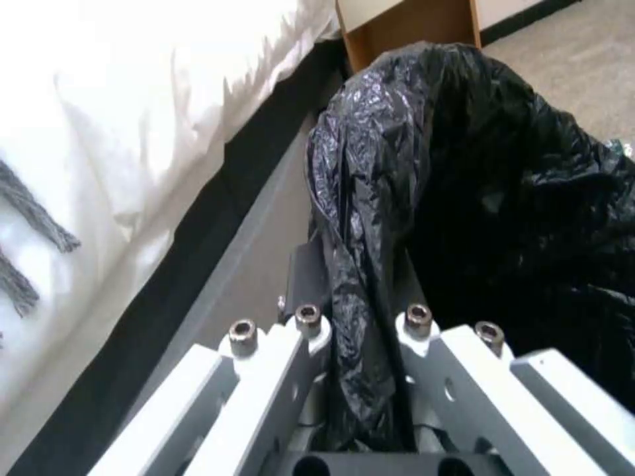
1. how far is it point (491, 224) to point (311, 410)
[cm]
~13.9 centimetres.
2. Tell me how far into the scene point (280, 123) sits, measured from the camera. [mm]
~808 millimetres.
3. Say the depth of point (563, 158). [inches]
~6.9 inches.
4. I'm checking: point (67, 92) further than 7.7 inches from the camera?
Yes.
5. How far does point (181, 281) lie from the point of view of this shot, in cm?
~48.5 centimetres.
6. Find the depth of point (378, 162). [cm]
~11.0 centimetres.
